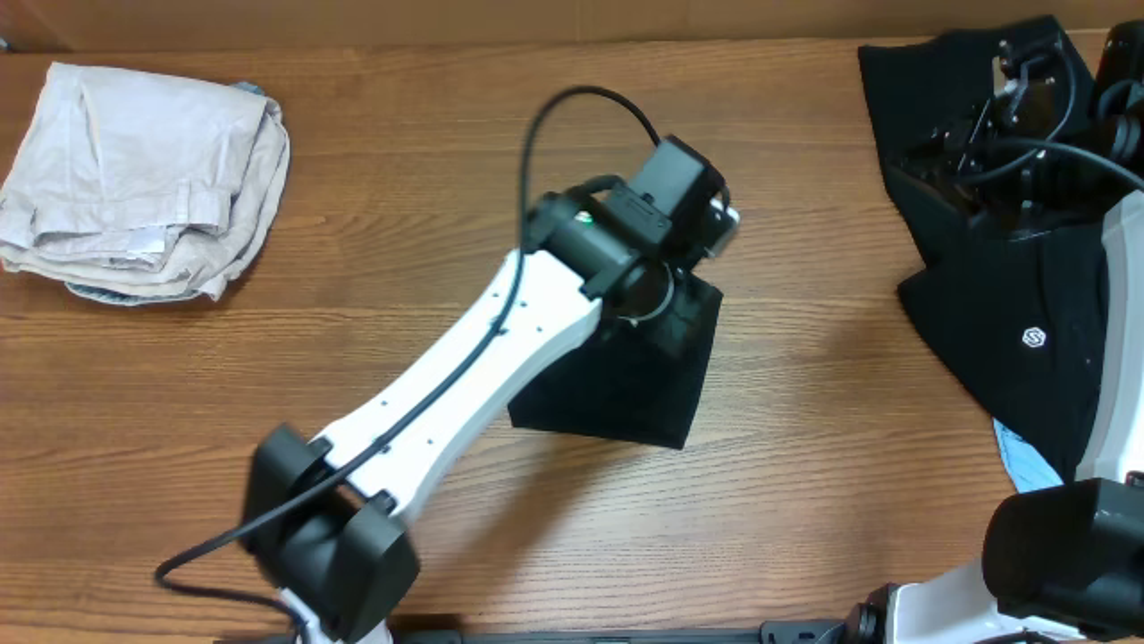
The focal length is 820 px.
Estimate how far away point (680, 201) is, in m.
0.56
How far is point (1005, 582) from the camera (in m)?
0.48
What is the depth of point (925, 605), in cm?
63.6
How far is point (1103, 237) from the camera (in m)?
0.50
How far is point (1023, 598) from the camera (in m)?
0.47
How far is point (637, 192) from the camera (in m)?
0.55
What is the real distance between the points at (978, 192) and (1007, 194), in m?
0.02
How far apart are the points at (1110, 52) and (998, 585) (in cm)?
36.9
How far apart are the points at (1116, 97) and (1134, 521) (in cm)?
30.2
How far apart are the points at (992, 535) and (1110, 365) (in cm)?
12.5
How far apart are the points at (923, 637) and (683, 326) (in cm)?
30.2
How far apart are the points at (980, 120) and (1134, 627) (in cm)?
35.1
